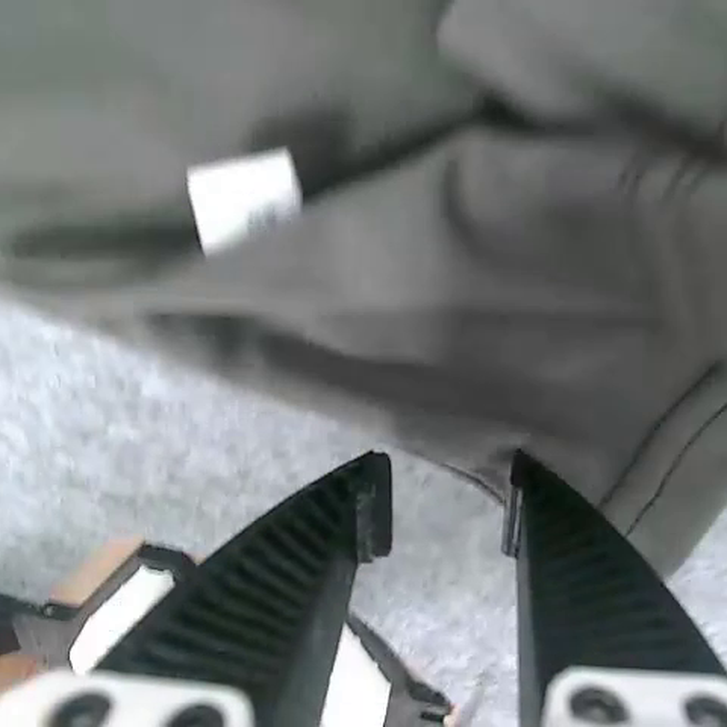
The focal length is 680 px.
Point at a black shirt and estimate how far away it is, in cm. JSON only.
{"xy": [546, 302], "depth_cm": 14.0}
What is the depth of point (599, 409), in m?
0.15
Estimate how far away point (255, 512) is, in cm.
19.9
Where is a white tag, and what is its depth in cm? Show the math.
Position in the image: (241, 199)
Endpoints: (192, 212), (300, 186)
Apparent size = sqrt((300 - 192)**2 + (212 - 186)**2) = 111 px
True size ~ 2.3 cm
Distance from the camera = focal length * true size / apparent size = 680 * 2.3 / 111 = 14.1 cm
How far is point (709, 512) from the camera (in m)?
0.17
